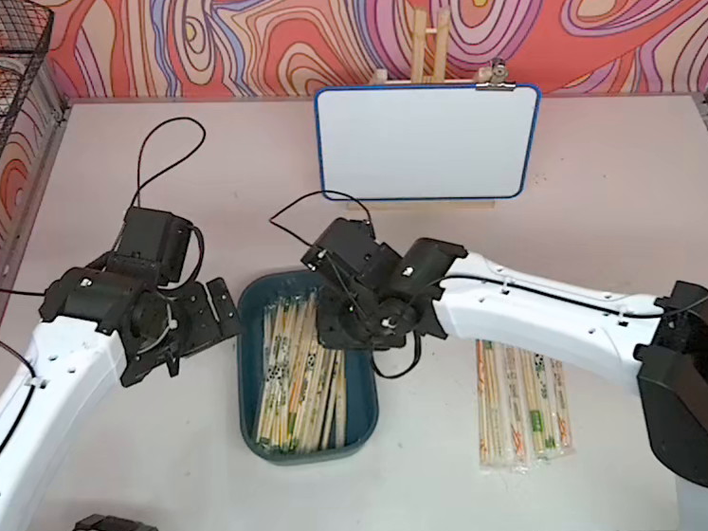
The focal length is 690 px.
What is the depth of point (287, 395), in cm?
87.5
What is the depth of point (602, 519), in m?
0.81
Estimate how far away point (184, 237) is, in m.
0.67
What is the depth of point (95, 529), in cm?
65.3
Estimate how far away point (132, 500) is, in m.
0.82
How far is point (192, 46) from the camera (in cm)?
118.0
